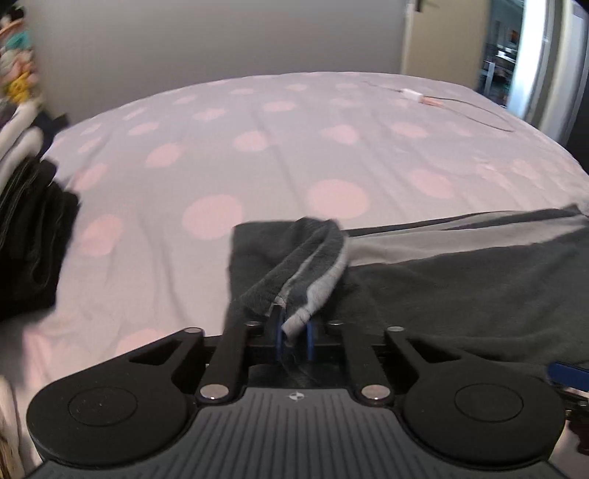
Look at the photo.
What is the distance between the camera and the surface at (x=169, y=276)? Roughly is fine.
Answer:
24 centimetres
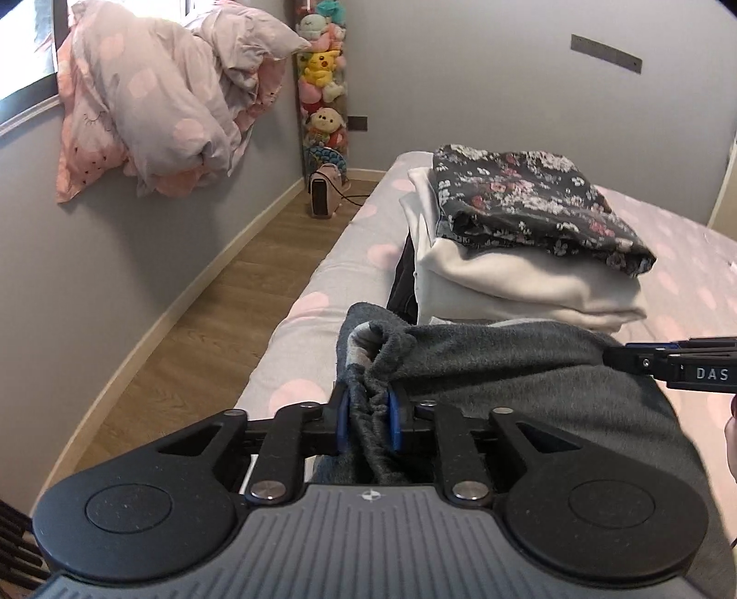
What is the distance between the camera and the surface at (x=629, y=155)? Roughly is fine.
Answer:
133 centimetres
